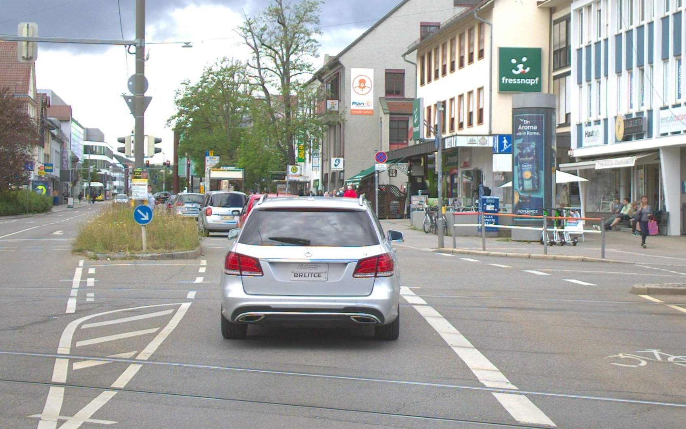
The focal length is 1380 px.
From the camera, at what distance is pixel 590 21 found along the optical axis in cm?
5850

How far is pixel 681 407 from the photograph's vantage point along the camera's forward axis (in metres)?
10.4

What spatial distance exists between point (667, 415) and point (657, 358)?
3.45m

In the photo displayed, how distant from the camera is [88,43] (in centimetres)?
3734

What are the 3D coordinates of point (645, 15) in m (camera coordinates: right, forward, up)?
(11.23, 51.12, 7.33)

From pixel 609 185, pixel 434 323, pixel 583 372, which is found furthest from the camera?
pixel 609 185

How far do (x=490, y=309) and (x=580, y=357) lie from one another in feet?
15.6

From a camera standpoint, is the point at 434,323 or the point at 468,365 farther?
the point at 434,323

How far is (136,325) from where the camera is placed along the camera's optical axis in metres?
16.1

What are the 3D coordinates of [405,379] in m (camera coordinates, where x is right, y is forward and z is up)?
(0.54, 11.87, -1.41)

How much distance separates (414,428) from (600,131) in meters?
48.6

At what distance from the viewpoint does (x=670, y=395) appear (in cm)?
1115

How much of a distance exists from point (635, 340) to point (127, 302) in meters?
7.55

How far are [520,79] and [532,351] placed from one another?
159 ft

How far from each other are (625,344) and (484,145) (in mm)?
44660

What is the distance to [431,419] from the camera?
985 centimetres

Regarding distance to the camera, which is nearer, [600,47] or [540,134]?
[540,134]

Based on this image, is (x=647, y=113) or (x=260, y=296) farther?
(x=647, y=113)

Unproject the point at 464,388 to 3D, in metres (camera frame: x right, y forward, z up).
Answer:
(0.99, 11.27, -1.41)

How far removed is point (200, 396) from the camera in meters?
10.9

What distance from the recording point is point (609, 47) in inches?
2199

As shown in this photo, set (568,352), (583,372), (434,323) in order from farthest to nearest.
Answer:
(434,323) → (568,352) → (583,372)

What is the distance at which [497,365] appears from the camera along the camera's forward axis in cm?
1292
